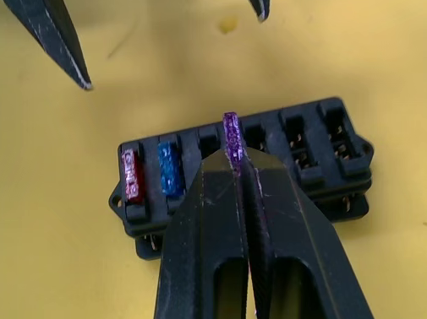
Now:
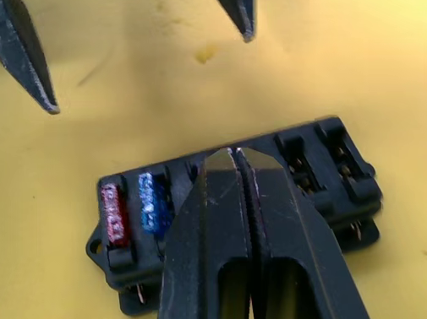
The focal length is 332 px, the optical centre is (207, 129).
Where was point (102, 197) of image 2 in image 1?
[122, 161]
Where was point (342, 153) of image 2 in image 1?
[340, 131]
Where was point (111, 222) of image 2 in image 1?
[128, 183]
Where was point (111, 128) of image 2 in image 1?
[134, 95]
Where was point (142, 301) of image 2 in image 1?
[154, 249]
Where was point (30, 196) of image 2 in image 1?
[64, 154]
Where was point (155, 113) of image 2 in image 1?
[174, 82]
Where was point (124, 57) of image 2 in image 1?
[147, 25]
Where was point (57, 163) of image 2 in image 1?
[87, 126]
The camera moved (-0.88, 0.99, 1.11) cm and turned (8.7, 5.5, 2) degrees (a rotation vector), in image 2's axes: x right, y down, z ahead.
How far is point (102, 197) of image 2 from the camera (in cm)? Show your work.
Match in image 1: (122, 161)
Lens distortion: small
Corrected for the turn = (122, 161) rotated by (-8.7, -5.5, -2) degrees = (86, 219)
Disparity in y = 219 − 197 = 22 px
Pixels from centre = 219 − 129 = 90 px
Depth = (focal length × move down − pixels from centre × move ahead) / disparity = (332 × 0.99 − 90 × 1.11) / 22 = (328.68 − 99.9) / 22 = 228.78 / 22 = 10.4 cm
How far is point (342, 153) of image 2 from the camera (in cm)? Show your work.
Match in image 1: (340, 131)
Lens distortion: small
Corrected for the turn = (340, 131) rotated by (-8.7, -5.5, -2) degrees = (306, 177)
Disparity in x = 306 − 342 = -36 px
Pixels from centre = 306 − 207 = 99 px
Depth = (focal length × move right − pixels from centre × move ahead) / disparity = (332 × (-0.88) − 99 × 1.11) / (-36) = (-292.16 − 109.89) / (-36) = -402.05 / (-36) = 11.2 cm
